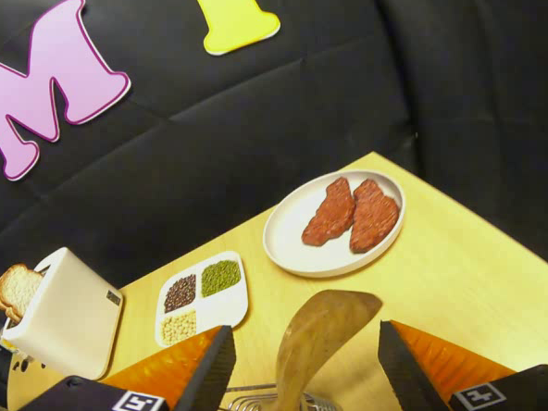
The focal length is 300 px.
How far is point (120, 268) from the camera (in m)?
0.576
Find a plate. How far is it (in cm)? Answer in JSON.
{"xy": [314, 262], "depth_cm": 36.6}
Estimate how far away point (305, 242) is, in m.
0.402
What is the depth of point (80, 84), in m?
0.408
